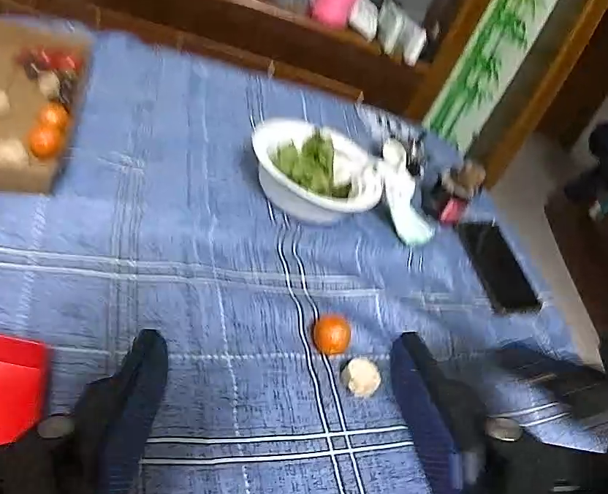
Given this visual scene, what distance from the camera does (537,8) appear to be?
0.85 meters

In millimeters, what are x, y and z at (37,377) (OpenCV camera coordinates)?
(-173, 89, 249)

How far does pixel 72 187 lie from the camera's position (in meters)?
0.37

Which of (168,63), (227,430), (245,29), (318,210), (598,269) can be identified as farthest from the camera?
(598,269)

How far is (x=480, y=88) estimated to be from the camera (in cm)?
100.9

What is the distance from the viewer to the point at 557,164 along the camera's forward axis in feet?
12.85

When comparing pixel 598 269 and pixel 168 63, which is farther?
pixel 598 269

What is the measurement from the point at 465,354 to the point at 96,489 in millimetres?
414

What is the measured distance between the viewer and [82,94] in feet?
1.57

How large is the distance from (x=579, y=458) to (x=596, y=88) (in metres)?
5.24

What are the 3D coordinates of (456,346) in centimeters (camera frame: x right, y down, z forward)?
(15.4, 10.1, 42.7)

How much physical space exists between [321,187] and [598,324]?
2.33 m

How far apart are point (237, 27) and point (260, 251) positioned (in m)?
0.56

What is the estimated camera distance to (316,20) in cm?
80.2

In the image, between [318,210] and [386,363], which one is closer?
[386,363]

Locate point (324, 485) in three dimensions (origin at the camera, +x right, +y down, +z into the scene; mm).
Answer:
(17, 168, 285)

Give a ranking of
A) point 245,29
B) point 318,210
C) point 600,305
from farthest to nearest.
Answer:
point 600,305 → point 245,29 → point 318,210

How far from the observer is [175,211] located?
1.343ft

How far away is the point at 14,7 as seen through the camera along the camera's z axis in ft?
2.50

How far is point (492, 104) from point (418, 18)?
0.979ft

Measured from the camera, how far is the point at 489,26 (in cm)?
90.2

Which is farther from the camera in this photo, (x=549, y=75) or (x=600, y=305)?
(x=600, y=305)

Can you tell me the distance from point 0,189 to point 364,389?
348 millimetres
